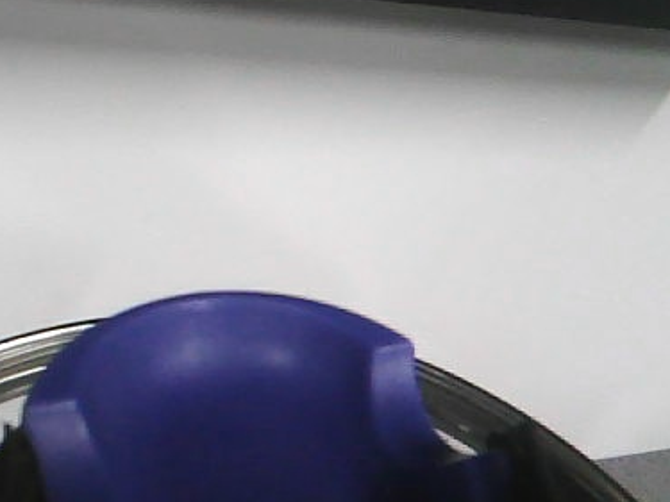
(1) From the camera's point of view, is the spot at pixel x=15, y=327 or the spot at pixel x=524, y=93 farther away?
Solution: The spot at pixel x=524, y=93.
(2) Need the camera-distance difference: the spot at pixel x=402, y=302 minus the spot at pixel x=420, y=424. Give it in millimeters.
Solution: ~317mm.
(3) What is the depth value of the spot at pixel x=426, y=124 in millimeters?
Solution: ~389mm.
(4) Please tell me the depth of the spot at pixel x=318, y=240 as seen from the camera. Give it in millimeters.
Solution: ~394mm.
